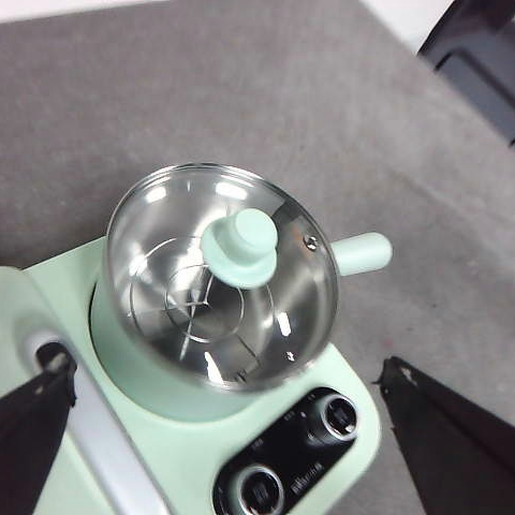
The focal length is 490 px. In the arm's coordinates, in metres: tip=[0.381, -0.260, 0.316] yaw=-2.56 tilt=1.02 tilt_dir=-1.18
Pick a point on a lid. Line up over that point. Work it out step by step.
Lid: pixel (222, 274)
Where the gripper would land: (141, 495)
Error right in the image ≈ 0.029 m
Error up in the image ≈ 0.109 m
Image right, in the arm's axes = (cos(yaw), sin(yaw)) = (cos(-2.56), sin(-2.56)) = (-0.836, -0.549)
Image up, in the arm's axes = (-sin(yaw), cos(yaw)) = (0.549, -0.836)
Move = error right × image right + error up × image up = 0.029 × (-0.836, -0.549) + 0.109 × (0.549, -0.836) = (0.036, -0.107) m
New position = tip + move = (0.381, -0.260) + (0.036, -0.107) = (0.417, -0.367) m
Distance to move = √(0.036² + (-0.107)²) = 0.113 m
Lined up to begin with (within 0.02 m)? 0.113 ≥ 0.02, so no
